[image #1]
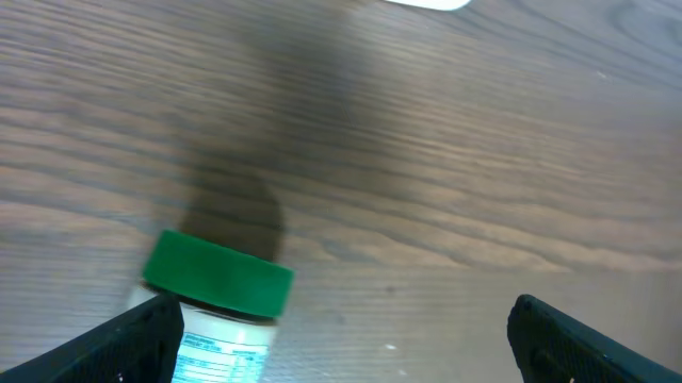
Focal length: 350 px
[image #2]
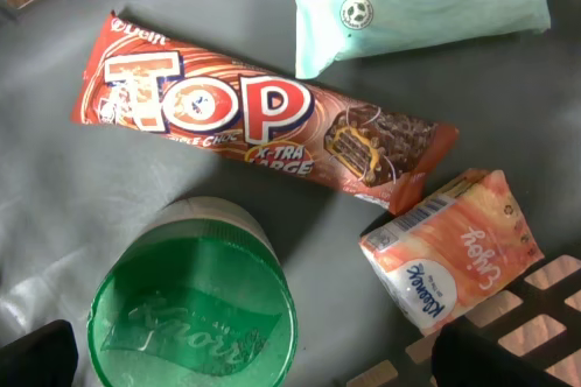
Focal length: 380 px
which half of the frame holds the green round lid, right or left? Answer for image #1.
left
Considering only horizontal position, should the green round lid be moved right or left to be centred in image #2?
right
